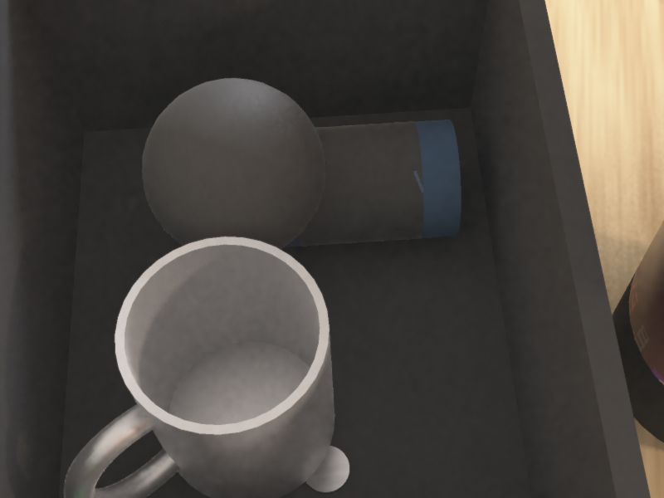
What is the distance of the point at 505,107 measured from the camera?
15.01 inches

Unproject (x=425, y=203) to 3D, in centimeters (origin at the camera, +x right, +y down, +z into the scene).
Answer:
(3.7, -1.8, 39.7)

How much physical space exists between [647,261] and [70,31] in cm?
24.4

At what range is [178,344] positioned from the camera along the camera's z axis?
377 mm

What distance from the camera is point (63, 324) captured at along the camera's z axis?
40.6 centimetres

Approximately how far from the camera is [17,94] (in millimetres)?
363

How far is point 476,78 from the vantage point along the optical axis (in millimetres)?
445

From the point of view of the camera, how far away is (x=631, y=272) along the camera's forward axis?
42.7 cm

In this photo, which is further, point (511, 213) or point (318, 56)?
point (318, 56)

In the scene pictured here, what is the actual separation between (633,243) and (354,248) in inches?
4.81

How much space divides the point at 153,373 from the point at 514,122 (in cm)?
16.2

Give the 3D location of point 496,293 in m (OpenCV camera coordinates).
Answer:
(0.070, 0.019, 0.420)

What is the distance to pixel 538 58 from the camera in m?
0.332

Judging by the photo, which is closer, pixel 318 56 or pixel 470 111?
pixel 318 56

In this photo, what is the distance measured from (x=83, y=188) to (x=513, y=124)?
0.199 meters

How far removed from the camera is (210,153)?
1.079ft

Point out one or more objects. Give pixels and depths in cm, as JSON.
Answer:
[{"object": "mug", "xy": [219, 368], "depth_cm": 40.1}]

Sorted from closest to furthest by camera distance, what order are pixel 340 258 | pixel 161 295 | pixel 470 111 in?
pixel 161 295
pixel 340 258
pixel 470 111
